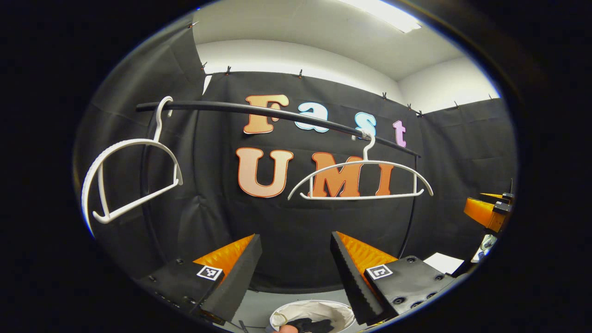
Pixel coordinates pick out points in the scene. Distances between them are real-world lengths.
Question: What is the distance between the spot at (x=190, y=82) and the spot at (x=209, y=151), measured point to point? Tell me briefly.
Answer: Roughly 21.4 in in a straight line.

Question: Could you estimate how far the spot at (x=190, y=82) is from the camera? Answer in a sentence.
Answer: It's 23.0 in away.

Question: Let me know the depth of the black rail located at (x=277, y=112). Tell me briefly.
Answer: 10.4 in from the camera.

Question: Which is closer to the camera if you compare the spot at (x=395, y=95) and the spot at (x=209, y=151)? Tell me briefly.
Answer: The spot at (x=209, y=151).

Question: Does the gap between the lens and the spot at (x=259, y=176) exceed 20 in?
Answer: Yep.

